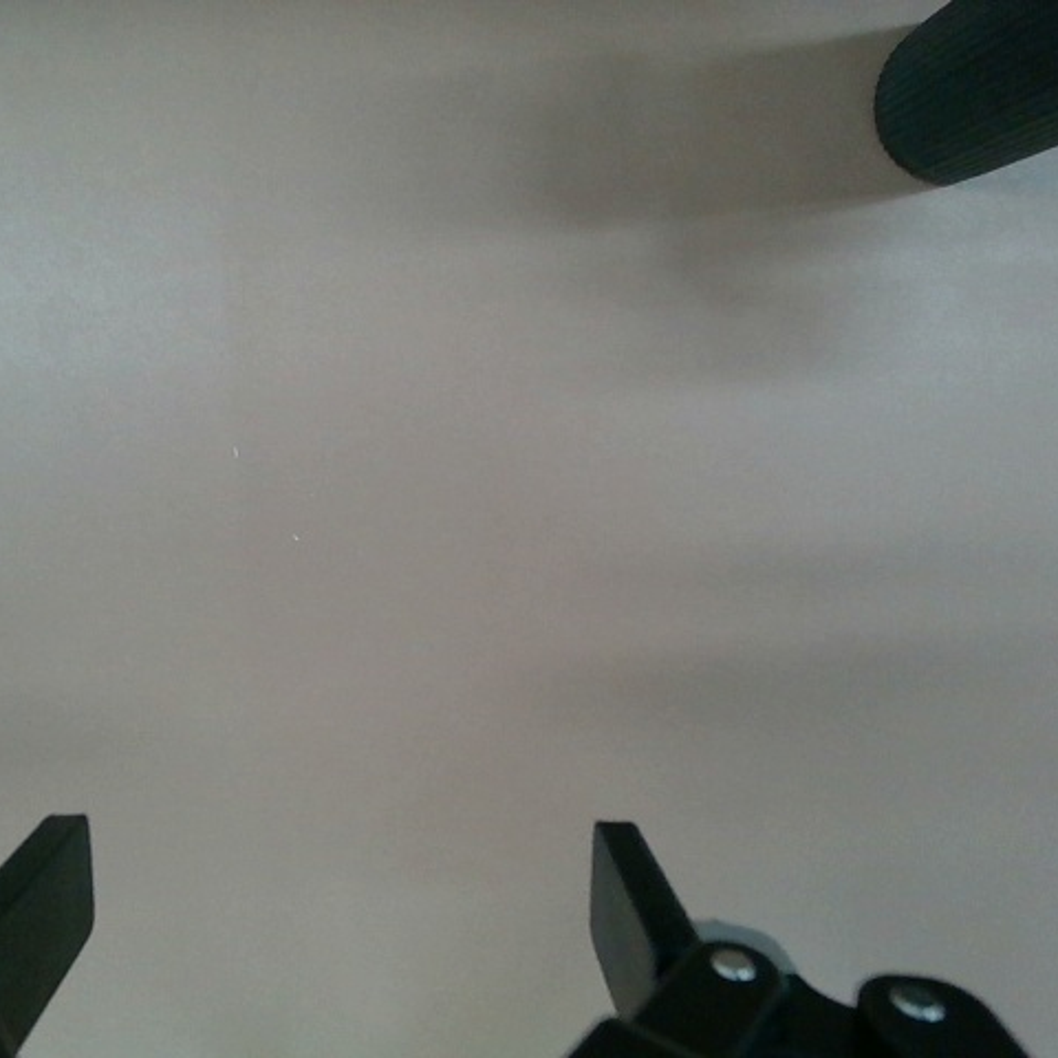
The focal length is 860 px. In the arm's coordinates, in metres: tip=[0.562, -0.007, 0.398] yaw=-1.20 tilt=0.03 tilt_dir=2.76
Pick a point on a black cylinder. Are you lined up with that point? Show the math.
Black cylinder: at (997, 82)
Where the gripper would land: (397, 539)
Offset right in the image ~ 0.282 m
Offset up in the image ~ 0.231 m
Image right, in the arm's axes = (cos(yaw), sin(yaw)) = (cos(-1.20), sin(-1.20)) = (0.362, -0.932)
Image up, in the arm's axes = (-sin(yaw), cos(yaw)) = (0.932, 0.362)
Move = offset right * image right + offset up * image up = 0.282 * (0.362, -0.932) + 0.231 * (0.932, 0.362) = (0.317, -0.179) m
New position = tip + move = (0.562, -0.007) + (0.317, -0.179) = (0.879, -0.186) m
Length of the move = sqrt(0.317**2 + (-0.179)**2) = 0.364 m
Lined up (within 0.02 m)? 0.364 >= 0.02, so no
